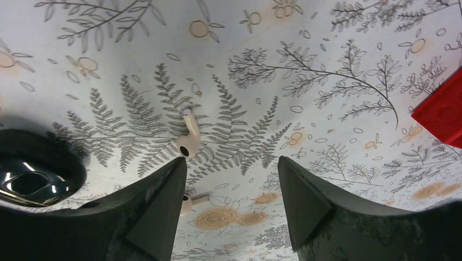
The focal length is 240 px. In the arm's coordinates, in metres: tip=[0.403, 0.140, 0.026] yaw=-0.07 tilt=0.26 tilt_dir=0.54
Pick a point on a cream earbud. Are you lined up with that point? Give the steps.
Cream earbud: pixel (188, 142)
Where the gripper would land: (225, 138)
Gap right in the image ≈ -0.025 m
Gap up in the image ≈ 0.005 m
Image right, in the arm's axes = (cos(yaw), sin(yaw)) = (cos(-0.07), sin(-0.07)) = (0.998, -0.070)
Image up, in the arm's axes = (-sin(yaw), cos(yaw)) = (0.070, 0.998)
Move = gap right × image right + gap up × image up = -0.025 × (0.998, -0.070) + 0.005 × (0.070, 0.998) = (-0.025, 0.007) m
Target = tip + move = (0.403, 0.140) + (-0.025, 0.007) = (0.378, 0.147) m
Length of the move = √((-0.025)² + 0.007²) = 0.026 m
Lined up (within 0.02 m)? 0.026 ≥ 0.02, so no
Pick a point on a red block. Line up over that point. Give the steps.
Red block: pixel (437, 113)
Where the gripper would land: (225, 138)
Gap right in the image ≈ 0.156 m
Gap up in the image ≈ 0.009 m
Image right, in the arm's axes = (cos(yaw), sin(yaw)) = (cos(-0.07), sin(-0.07)) = (0.998, -0.070)
Image up, in the arm's axes = (-sin(yaw), cos(yaw)) = (0.070, 0.998)
Move = gap right × image right + gap up × image up = 0.156 × (0.998, -0.070) + 0.009 × (0.070, 0.998) = (0.156, -0.002) m
Target = tip + move = (0.403, 0.140) + (0.156, -0.002) = (0.559, 0.138) m
Length of the move = √(0.156² + (-0.002)²) = 0.156 m
Lined up before moving (within 0.02 m)? 0.156 ≥ 0.02, so no
